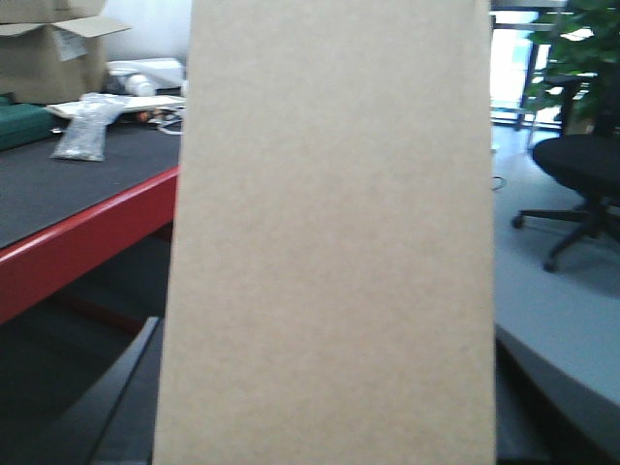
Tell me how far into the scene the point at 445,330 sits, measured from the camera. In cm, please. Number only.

7

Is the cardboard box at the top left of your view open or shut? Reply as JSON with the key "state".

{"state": "open"}

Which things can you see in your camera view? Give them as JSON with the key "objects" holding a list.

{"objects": ["plain tan panel", "cardboard box", "dark-topped table with a red edge", "clear plastic bag", "green object", "black office chair", "green plant"]}

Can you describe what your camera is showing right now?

A plain tan, cardboard-like surface fills the middle of the view, with a cluttered red-edged table on the left and a black office chair and a plant on the right.

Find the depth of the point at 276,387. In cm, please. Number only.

7

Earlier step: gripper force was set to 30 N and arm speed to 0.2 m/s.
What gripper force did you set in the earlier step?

30 N

